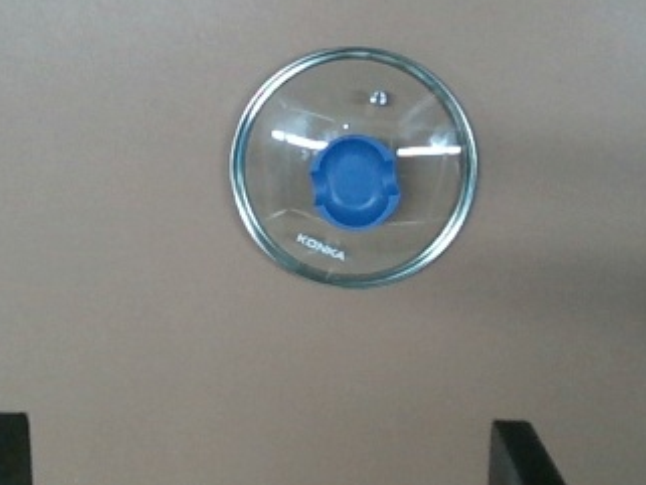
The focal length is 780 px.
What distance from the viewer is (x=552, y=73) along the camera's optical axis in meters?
0.541

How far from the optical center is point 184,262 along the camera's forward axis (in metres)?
0.574

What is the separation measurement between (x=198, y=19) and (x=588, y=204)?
0.308 metres

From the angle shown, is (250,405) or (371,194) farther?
(250,405)

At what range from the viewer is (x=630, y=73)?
0.541m

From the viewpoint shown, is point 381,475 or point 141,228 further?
point 381,475

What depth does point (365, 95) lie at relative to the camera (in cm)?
54.4

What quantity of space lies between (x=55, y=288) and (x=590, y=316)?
1.298 feet

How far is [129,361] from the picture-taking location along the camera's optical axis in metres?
0.592

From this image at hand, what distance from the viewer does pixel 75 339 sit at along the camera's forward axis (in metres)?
0.588

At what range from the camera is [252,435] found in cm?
60.7

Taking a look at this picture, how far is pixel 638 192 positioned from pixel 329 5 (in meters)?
0.259

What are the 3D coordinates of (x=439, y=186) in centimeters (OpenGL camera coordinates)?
(8.3, 4.1, -56.0)

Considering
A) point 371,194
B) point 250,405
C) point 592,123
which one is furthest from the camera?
point 250,405

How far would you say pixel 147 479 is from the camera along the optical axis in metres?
0.616

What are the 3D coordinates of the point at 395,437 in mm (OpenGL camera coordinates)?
(54, -147, -607)

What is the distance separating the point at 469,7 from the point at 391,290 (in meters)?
0.210

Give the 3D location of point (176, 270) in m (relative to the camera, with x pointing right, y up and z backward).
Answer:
(-0.108, -0.020, -0.576)

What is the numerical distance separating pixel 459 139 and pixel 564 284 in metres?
0.133

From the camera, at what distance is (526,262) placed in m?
0.574

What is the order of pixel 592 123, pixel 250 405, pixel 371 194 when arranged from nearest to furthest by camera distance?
pixel 371 194
pixel 592 123
pixel 250 405

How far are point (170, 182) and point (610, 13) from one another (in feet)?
1.090
